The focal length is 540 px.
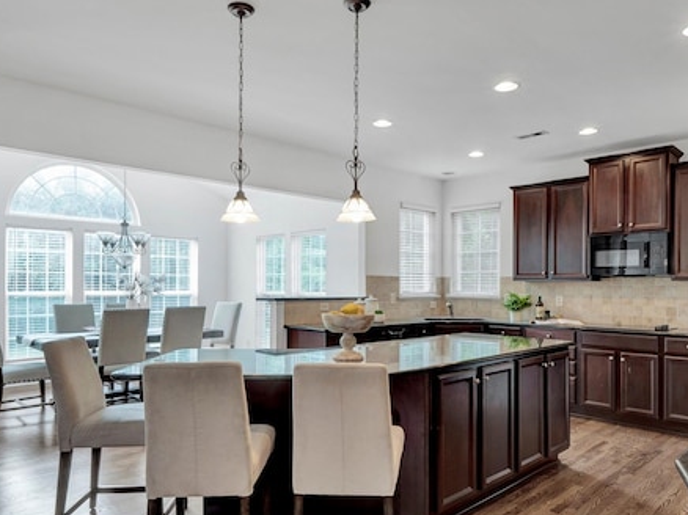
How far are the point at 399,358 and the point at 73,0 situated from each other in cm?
254

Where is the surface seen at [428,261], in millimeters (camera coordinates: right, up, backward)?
(1147, -56, -7166)

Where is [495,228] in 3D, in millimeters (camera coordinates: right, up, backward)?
(1965, 372, -6789)

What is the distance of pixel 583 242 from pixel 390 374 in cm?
374

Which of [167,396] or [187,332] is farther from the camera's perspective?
[187,332]

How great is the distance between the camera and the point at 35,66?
3.68 metres

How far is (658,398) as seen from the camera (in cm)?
471

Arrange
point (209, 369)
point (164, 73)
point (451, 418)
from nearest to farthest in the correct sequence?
point (209, 369) → point (451, 418) → point (164, 73)

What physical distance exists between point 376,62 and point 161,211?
595cm

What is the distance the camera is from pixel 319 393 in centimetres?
219

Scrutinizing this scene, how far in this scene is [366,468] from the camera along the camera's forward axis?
2198 mm

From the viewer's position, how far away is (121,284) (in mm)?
7745

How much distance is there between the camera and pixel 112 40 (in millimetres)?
3242

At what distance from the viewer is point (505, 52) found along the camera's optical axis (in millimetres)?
3269

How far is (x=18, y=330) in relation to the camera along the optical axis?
7203mm

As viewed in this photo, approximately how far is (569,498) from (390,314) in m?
3.48

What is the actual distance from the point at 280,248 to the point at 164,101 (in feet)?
14.4

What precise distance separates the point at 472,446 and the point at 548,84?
2.56m

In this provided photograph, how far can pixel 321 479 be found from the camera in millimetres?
2234

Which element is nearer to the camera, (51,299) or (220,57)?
(220,57)

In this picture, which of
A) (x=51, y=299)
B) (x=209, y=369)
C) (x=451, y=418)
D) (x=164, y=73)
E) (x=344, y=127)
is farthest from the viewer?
(x=51, y=299)

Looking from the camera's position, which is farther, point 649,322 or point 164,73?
point 649,322

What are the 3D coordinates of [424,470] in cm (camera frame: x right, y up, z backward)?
(43, -113, -282)
